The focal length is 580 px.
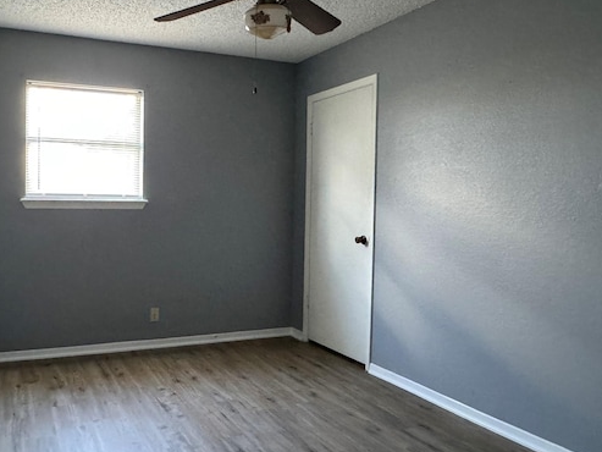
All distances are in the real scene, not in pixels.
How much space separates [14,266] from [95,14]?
6.40 feet

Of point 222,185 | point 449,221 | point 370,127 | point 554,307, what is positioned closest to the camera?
point 554,307

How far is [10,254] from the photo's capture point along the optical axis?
14.0 ft

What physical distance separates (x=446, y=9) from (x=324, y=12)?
4.62 feet

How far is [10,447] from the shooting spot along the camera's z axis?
2.81m

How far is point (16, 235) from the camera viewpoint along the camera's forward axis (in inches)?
169

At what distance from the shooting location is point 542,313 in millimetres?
2958

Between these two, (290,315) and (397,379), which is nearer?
(397,379)

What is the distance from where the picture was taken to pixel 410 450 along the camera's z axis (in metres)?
2.94

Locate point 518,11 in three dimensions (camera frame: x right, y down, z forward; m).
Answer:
(1.14, -1.12, 3.08)

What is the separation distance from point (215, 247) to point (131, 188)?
34.3 inches

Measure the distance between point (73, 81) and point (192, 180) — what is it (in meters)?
1.21

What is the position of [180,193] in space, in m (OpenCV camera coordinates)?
(-1.02, -0.27, 4.84)

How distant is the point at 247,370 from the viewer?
13.9 feet

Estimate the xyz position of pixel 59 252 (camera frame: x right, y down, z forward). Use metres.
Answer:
(-1.87, 0.20, 4.42)

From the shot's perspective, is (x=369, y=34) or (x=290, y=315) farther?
(x=290, y=315)

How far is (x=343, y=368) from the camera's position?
435 centimetres

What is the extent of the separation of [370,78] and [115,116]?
80.3 inches

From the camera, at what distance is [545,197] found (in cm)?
295

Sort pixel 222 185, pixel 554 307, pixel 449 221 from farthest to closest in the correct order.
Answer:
pixel 222 185 > pixel 449 221 > pixel 554 307

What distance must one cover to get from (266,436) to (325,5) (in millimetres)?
2589

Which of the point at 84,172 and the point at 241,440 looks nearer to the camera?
the point at 241,440

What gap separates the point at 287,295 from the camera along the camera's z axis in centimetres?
534
